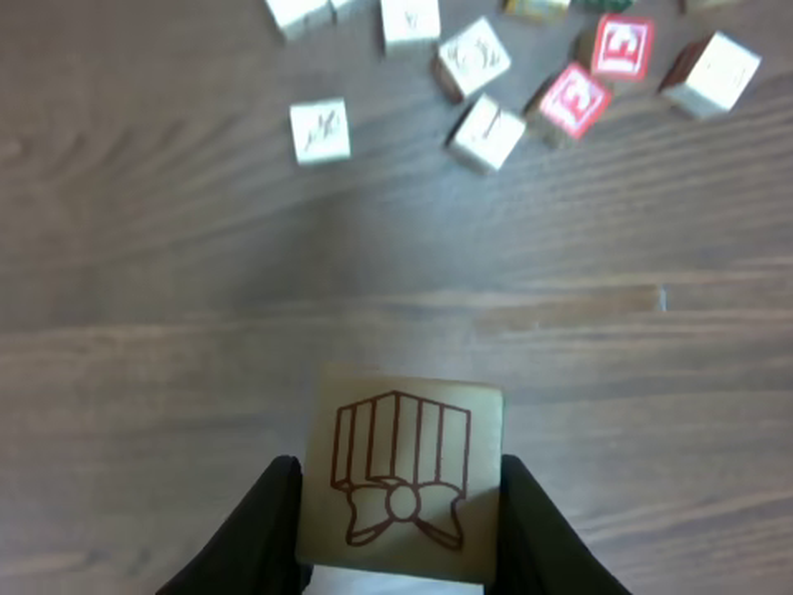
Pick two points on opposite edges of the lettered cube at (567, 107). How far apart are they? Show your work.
Actual span ≈ 3.3 cm
Opposite edges: (544, 88), (590, 126)
Span in the image = √((590 - 544)² + (126 - 88)²) = 60 px
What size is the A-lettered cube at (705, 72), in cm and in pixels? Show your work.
Actual span ≈ 3.8 cm
Opposite edges: (681, 56), (739, 95)
Span in the image = √((739 - 681)² + (95 - 56)²) = 70 px
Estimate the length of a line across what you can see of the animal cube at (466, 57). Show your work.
Actual span ≈ 3.0 cm
Opposite edges: (453, 38), (485, 85)
Span in the image = √((485 - 453)² + (85 - 38)²) = 57 px
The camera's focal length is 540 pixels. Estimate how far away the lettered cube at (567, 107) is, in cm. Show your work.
Distance = focal length · actual span / span in the image = 540 · 3.3 / 60 = 29.7 cm
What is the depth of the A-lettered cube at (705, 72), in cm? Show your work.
Distance = focal length · actual span / span in the image = 540 · 3.8 / 70 = 29.3 cm
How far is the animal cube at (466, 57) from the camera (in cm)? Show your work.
Distance = focal length · actual span / span in the image = 540 · 3.0 / 57 = 28.4 cm
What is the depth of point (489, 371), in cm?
35.4
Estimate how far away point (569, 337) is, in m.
0.349
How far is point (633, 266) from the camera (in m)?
0.341
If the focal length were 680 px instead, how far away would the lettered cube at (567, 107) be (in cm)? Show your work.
Distance = focal length · actual span / span in the image = 680 · 3.3 / 60 = 37.4 cm
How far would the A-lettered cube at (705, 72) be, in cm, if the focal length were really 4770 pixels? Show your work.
Distance = focal length · actual span / span in the image = 4770 · 3.8 / 70 = 258.9 cm
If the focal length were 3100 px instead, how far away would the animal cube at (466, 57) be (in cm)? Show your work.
Distance = focal length · actual span / span in the image = 3100 · 3.0 / 57 = 163.2 cm
